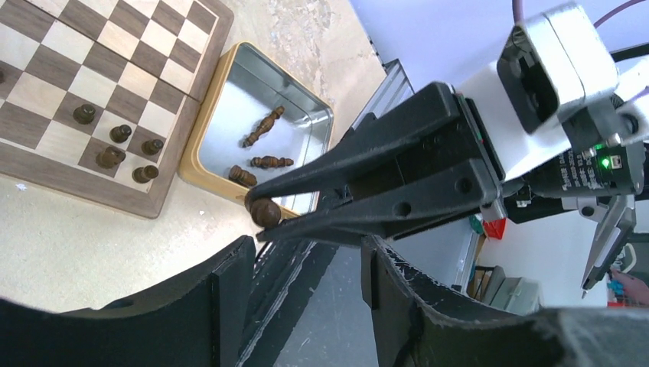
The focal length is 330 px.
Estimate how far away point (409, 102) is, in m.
0.173
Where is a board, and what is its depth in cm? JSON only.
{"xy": [63, 70], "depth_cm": 29.3}
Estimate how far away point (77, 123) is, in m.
0.297
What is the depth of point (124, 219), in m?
0.338
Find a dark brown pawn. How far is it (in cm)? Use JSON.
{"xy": [246, 176], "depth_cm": 43.2}
